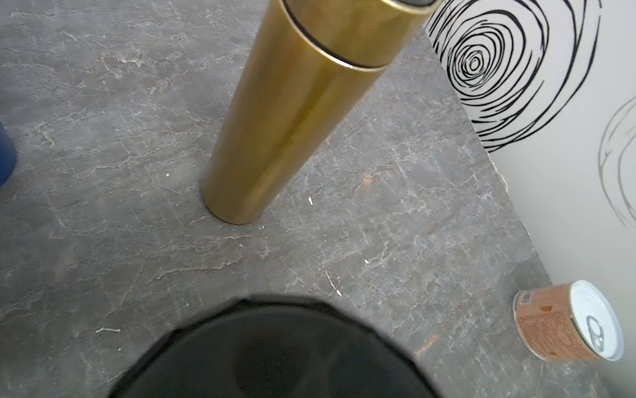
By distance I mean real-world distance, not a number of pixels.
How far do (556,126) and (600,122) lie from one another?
4.8cm

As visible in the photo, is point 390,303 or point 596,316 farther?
point 596,316

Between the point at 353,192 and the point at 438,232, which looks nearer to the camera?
the point at 353,192

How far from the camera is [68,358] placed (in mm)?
195

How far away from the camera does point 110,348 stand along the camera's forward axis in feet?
0.68

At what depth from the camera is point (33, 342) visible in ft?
0.62

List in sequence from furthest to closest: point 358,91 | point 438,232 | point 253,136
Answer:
point 438,232
point 253,136
point 358,91

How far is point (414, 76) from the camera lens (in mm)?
527

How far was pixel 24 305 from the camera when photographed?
0.19 meters

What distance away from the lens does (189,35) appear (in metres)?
0.34

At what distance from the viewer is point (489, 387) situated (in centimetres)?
36.2

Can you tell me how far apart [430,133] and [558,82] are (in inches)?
7.77

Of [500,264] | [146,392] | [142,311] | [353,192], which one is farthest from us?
[500,264]

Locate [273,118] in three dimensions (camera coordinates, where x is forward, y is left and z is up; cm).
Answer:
(17.3, 2.5, 4.1)

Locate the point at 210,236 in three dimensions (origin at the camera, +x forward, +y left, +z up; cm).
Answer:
(27.2, 9.5, -3.0)

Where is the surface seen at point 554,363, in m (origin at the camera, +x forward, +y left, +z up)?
(0.423, -0.272, -0.179)

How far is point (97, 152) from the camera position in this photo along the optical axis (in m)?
0.25

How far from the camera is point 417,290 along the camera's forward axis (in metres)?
0.36

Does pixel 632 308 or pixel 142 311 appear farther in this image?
pixel 632 308

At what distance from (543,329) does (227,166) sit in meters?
0.38

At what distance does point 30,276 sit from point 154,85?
0.19 meters

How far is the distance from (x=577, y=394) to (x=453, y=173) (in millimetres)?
274

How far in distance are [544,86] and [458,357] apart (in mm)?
400
